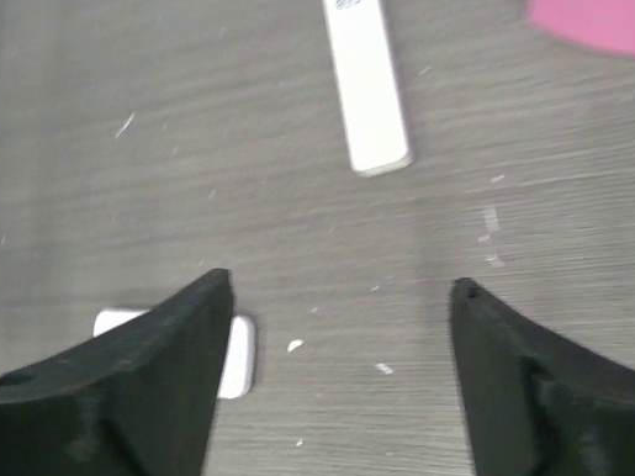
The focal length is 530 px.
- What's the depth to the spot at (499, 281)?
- Roughly 315 mm
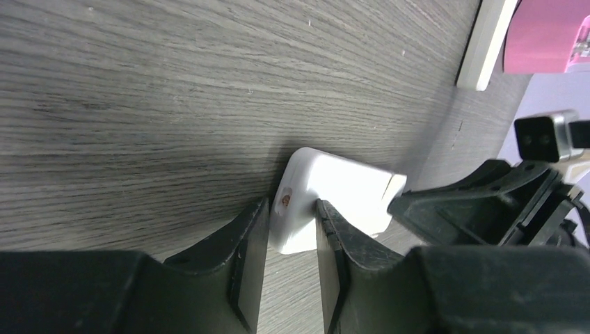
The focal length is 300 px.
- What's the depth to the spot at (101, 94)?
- Roughly 86 mm
